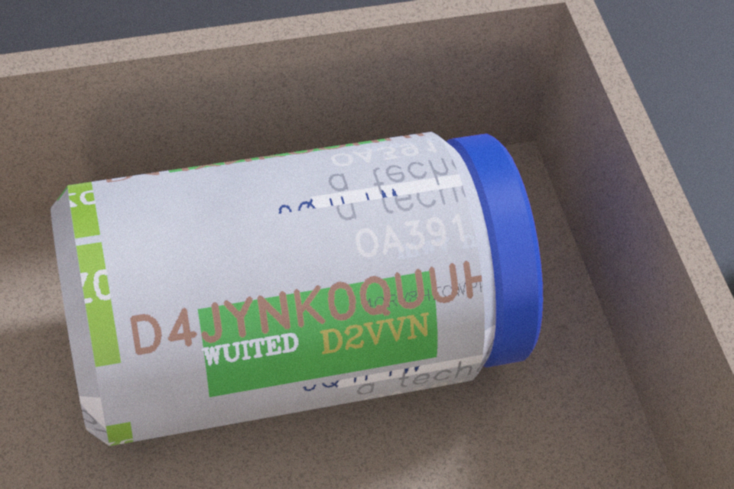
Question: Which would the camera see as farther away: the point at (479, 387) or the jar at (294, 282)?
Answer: The point at (479, 387)

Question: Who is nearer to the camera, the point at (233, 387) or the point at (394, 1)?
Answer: The point at (233, 387)

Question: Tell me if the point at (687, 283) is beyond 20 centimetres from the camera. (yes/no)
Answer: Yes

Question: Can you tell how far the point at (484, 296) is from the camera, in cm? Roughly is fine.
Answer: Roughly 43 centimetres

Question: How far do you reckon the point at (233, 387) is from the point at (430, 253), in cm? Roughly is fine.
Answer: Roughly 7 centimetres

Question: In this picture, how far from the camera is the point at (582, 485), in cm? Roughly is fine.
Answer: Roughly 47 centimetres

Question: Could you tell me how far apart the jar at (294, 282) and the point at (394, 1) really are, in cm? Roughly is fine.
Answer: Roughly 22 centimetres

